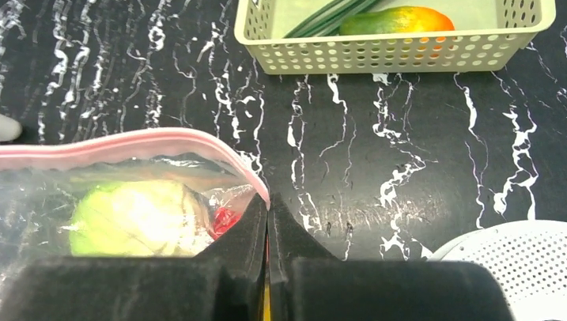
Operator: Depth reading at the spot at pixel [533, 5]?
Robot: 0.323 m.
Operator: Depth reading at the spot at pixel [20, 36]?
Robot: 0.558 m.
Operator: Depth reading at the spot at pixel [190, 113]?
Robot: 0.446 m.
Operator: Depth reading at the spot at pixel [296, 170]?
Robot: 0.396 m.
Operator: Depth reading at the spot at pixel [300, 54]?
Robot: 0.376 m.
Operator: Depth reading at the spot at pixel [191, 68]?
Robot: 0.466 m.
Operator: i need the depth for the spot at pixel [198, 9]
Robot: 0.493 m.
